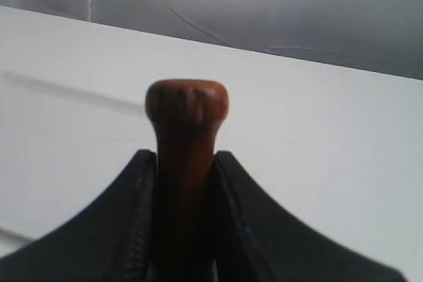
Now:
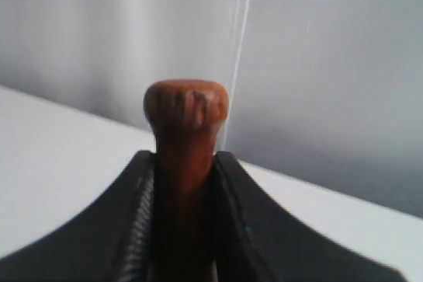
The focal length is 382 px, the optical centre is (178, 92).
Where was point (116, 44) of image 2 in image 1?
out of view
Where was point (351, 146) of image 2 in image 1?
[206, 11]
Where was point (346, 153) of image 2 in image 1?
[202, 19]
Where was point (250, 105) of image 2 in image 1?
out of view
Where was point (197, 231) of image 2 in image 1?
moved
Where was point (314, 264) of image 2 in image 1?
on the gripper
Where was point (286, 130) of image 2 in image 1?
[149, 1]
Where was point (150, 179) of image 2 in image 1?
on the gripper
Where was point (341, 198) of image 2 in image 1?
[195, 48]
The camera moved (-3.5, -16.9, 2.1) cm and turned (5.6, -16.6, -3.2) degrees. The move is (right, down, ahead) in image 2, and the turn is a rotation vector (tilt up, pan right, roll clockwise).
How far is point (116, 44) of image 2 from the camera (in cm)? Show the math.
In image 1: out of view, so can't triangulate
Depth by eye ≈ 75.8 cm
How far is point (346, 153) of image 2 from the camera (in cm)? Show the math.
In image 1: (202, 19)
Lens distortion: small
Without the rotation = (202, 19) rotated by (-5.6, 16.6, 3.2) degrees = (321, 59)
Parallax in y = 59 - 153 = -94 px
Pixels from centre = 59 - 92 = -33 px
Depth = (focal length * move down - pixels from centre * move ahead) / parallax = (382 * (-16.9) - (-33) * 2.1) / (-94) = (-6455.8 - (-69.3)) / (-94) = -6386.5 / (-94) = 67.9 cm
